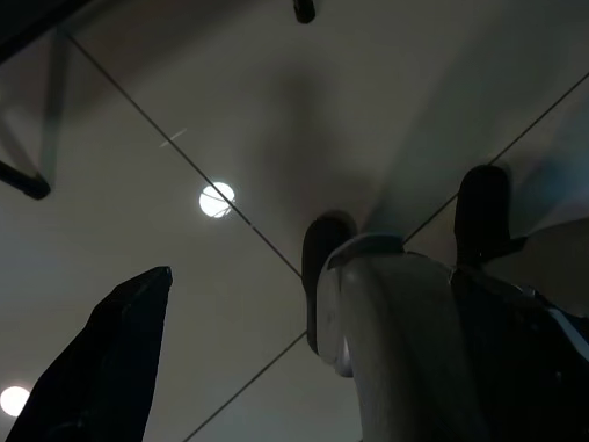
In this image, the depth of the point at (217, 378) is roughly sixty-four centimetres.
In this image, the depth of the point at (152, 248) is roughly sixty-one centimetres.
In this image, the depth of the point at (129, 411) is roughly eight centimetres.
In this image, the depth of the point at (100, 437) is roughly seven centimetres.
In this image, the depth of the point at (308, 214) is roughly sixty-four centimetres.
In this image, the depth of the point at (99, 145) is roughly fifty-nine centimetres.
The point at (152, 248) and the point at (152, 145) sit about thirteen centimetres from each other.
